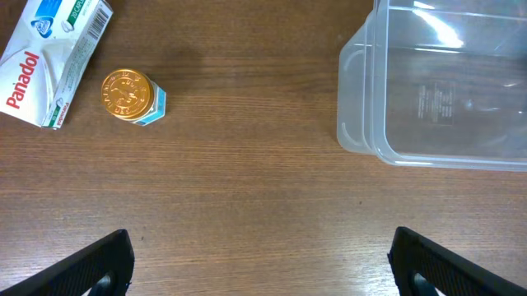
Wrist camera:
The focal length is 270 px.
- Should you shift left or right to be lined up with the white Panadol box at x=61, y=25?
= left
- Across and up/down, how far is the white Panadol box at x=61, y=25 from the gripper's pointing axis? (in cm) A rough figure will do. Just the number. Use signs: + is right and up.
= (-17, 7)
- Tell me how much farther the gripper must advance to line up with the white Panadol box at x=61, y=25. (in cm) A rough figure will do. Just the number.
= 17
